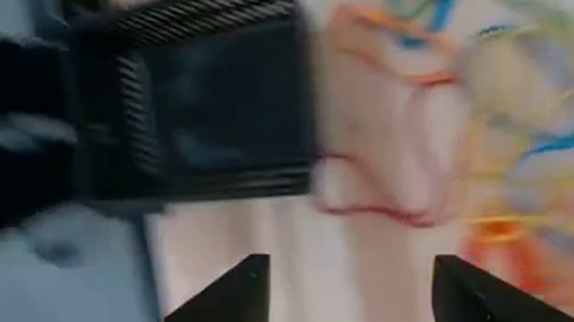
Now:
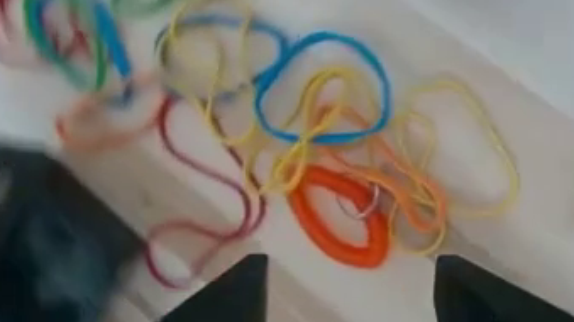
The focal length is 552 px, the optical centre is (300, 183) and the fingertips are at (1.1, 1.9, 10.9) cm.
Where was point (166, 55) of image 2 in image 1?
[486, 46]
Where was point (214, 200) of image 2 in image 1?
[410, 180]
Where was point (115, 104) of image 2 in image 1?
[401, 40]
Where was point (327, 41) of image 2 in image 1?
out of view
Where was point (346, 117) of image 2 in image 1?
out of view
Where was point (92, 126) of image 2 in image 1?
[365, 36]
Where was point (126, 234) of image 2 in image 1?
[311, 136]
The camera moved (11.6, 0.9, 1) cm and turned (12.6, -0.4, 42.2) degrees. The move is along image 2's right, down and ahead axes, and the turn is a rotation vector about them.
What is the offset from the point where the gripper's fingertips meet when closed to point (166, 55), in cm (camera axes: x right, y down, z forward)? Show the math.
In image 1: (486, 46)
Lens distortion: small
Without the rotation = (486, 46) rotated by (-12.6, 0.4, -42.2) degrees = (388, 74)
Parallax in x = 388 - 166 = 222 px
Pixels from centre = 388 - 300 = 88 px
Depth = (focal length * move right - pixels from centre * move ahead) / parallax = (552 * 11.6 - 88 * 1) / 222 = (6403.2 - 88) / 222 = 6315.2 / 222 = 28.4 cm
Right of the camera = (x - centre x) * depth / focal length = (166 - 300) * 28.4 / 552 = -6.9 cm
Down from the camera = (y - centre y) * depth / focal length = (55 - 183) * 28.4 / 552 = -6.6 cm
From the fingertips = (right, down, depth) - fingertips = (-6.9, -6.6, 28.4) - (1.1, 1.9, 10.9) = (-8.0, -8.5, 17.5) cm
Between the fingers? no
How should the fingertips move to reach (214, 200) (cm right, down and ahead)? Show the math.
In image 1: (410, 180)
Lens distortion: small
Without the rotation = (410, 180) rotated by (-12.6, 0.4, -42.2) degrees = (427, 216)
Parallax in x = 427 - 214 = 213 px
Pixels from centre = 427 - 300 = 127 px
Depth = (focal length * move right - pixels from centre * move ahead) / parallax = (552 * 11.6 - 127 * 1) / 213 = (6403.2 - 127) / 213 = 6276.2 / 213 = 29.5 cm
Right of the camera = (x - centre x) * depth / focal length = (214 - 300) * 29.5 / 552 = -4.6 cm
Down from the camera = (y - centre y) * depth / focal length = (200 - 183) * 29.5 / 552 = 0.9 cm
From the fingertips = (right, down, depth) - fingertips = (-4.6, 0.9, 29.5) - (1.1, 1.9, 10.9) = (-5.7, -1.0, 18.6) cm
Between the fingers? no
